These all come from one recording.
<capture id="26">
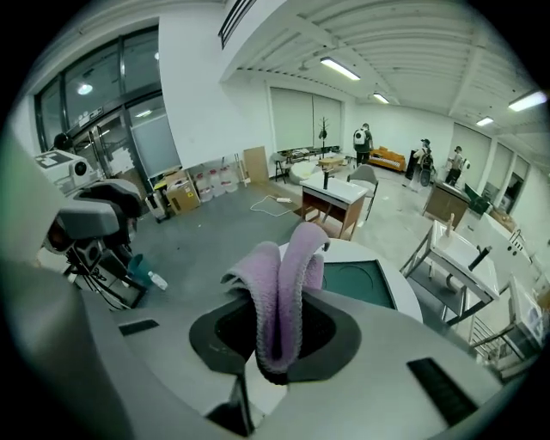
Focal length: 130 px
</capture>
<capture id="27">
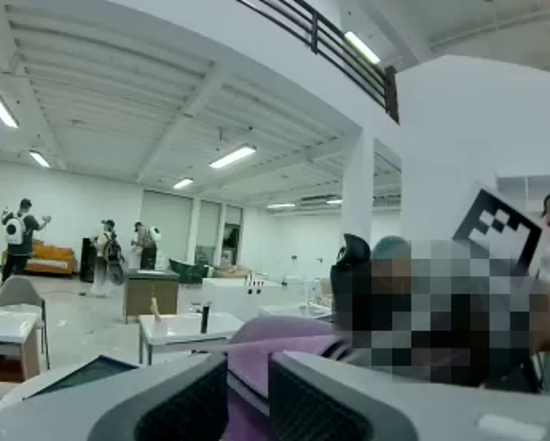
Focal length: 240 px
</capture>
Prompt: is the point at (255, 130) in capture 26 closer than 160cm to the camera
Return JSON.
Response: {"value": false}

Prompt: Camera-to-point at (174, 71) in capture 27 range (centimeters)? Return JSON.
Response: {"value_cm": 200}

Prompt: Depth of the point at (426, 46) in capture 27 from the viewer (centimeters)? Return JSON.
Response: {"value_cm": 467}

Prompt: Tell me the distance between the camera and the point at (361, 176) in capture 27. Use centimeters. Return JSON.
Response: {"value_cm": 239}

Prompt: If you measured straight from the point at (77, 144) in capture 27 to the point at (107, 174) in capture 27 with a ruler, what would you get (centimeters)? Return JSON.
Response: {"value_cm": 115}

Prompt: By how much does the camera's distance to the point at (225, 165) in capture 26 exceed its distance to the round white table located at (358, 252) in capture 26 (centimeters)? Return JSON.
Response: {"value_cm": 208}

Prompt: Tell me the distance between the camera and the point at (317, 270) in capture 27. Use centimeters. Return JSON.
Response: {"value_cm": 535}

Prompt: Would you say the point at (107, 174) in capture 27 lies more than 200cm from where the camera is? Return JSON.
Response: {"value": true}

